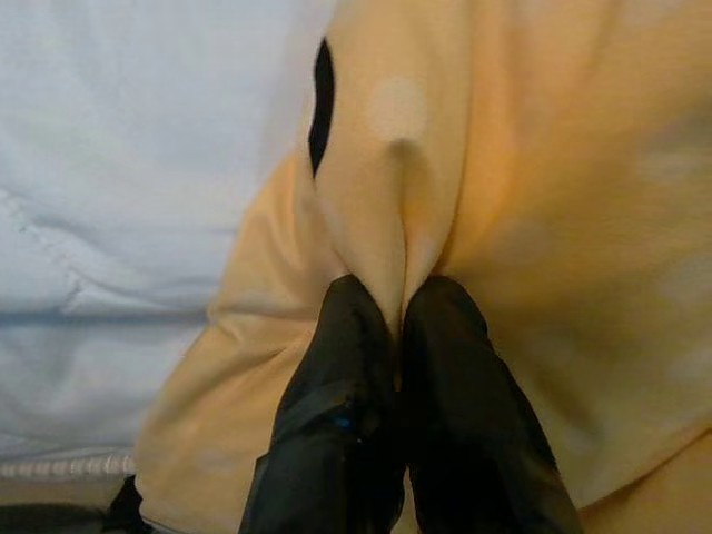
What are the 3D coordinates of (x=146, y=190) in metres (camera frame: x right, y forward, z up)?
(-0.058, 0.125, 0.020)

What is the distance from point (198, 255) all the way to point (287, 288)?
0.115 ft

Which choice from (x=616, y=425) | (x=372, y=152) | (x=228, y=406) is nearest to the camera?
(x=372, y=152)

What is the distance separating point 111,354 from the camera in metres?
0.144

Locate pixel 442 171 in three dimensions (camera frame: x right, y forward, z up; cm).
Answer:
(1.5, 7.6, 1.6)

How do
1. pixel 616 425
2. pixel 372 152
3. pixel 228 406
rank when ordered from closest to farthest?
1. pixel 372 152
2. pixel 616 425
3. pixel 228 406

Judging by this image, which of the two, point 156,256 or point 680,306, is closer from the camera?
point 680,306

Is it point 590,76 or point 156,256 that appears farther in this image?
point 156,256

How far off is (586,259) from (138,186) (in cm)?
11.3

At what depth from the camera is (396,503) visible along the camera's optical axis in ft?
0.229

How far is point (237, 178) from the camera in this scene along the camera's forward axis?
0.128m

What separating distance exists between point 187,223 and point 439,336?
0.085m

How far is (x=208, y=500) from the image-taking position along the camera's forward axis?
0.419 ft

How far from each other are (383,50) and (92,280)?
108mm

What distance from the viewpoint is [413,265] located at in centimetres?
7.8

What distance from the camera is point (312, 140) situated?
0.259 feet

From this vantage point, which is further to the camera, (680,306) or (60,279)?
(60,279)

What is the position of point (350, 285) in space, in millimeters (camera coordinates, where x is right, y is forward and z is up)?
(-1, 80, -4)

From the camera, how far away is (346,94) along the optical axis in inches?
2.94

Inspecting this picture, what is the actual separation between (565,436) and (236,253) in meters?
0.090

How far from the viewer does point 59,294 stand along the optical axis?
13.2 centimetres

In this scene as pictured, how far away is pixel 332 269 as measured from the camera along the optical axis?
91 mm
